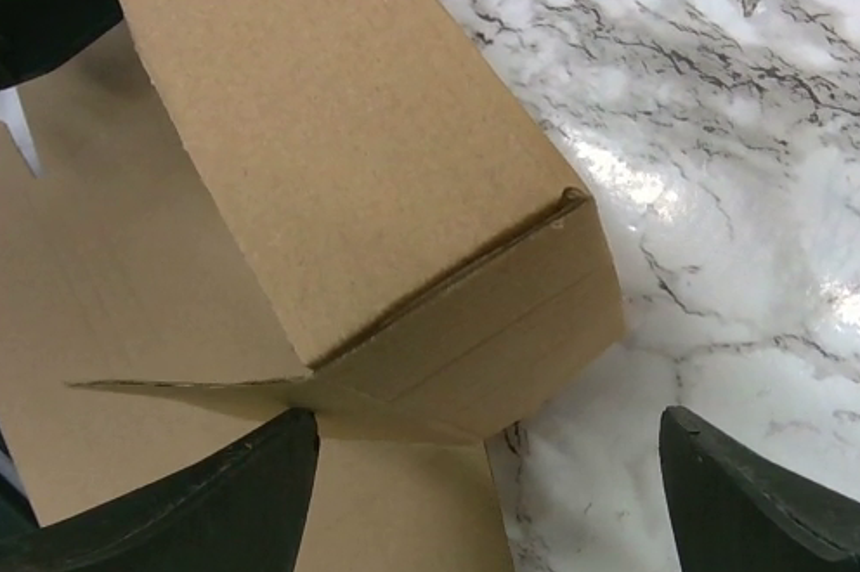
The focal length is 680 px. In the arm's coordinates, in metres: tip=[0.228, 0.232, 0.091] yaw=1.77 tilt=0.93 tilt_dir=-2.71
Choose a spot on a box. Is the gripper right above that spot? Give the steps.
Box: at (302, 208)
Going straight down, the gripper lands at: (549, 403)
Error right in the image ≈ -0.012 m
Error up in the image ≈ 0.039 m
Image right, in the arm's axes = (cos(yaw), sin(yaw)) = (cos(1.77), sin(1.77)) = (-0.198, 0.980)
Image up, in the arm's axes = (-sin(yaw), cos(yaw)) = (-0.980, -0.198)
Move = error right * image right + error up * image up = -0.012 * (-0.198, 0.980) + 0.039 * (-0.980, -0.198) = (-0.036, -0.019) m
Goal = tip + move = (0.228, 0.232) + (-0.036, -0.019) = (0.192, 0.213) m
Length of the move = sqrt((-0.036)^2 + (-0.019)^2) = 0.041 m
Lined up (within 0.02 m)? 0.041 >= 0.02, so no
